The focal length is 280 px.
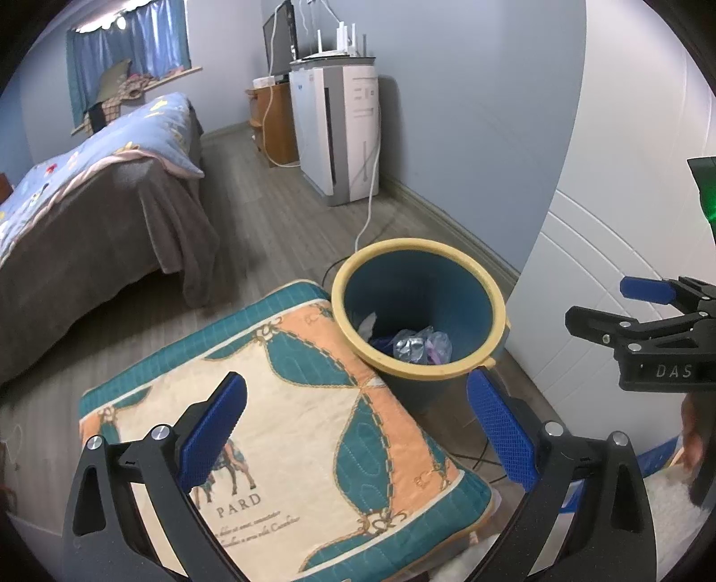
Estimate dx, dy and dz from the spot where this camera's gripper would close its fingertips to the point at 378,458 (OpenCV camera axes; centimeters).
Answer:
(2.2, 14.5, 13.5)

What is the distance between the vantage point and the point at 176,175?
23.35 inches

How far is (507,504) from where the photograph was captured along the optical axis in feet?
1.21

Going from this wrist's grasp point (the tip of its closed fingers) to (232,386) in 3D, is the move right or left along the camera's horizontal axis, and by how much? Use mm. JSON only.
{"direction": "left", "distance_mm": 48}

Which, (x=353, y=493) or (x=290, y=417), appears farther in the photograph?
(x=290, y=417)

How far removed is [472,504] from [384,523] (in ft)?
0.34

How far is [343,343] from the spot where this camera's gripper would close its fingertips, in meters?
0.24

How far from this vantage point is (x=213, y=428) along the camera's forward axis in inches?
2.98

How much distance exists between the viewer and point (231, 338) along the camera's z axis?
375mm

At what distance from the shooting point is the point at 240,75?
6.712 ft

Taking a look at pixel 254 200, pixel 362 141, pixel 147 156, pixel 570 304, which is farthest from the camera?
pixel 254 200

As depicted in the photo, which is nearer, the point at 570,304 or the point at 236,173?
the point at 570,304

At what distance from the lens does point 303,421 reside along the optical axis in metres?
0.30

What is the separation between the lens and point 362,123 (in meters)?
0.87

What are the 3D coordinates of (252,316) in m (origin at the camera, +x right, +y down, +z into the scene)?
(-0.162, 0.032, 0.396)

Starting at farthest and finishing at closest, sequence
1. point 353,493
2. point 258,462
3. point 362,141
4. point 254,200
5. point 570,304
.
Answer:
point 254,200 > point 362,141 > point 570,304 > point 258,462 > point 353,493

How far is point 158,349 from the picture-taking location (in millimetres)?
635

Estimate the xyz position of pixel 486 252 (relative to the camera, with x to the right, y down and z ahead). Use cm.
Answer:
(39.0, -13.1, 77.2)

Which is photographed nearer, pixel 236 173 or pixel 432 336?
pixel 432 336

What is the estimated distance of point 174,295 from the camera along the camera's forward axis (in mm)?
775

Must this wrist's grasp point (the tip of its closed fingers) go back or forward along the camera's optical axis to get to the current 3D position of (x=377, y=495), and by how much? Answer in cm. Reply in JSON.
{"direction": "forward", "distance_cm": 10.5}

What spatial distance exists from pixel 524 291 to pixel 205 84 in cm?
327.5

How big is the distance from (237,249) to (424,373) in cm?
83.7

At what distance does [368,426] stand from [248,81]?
330.5cm

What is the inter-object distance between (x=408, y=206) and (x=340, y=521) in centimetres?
104.4

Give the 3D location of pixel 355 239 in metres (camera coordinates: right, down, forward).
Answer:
(-0.012, -0.192, 0.925)

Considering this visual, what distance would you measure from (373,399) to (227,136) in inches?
116.78
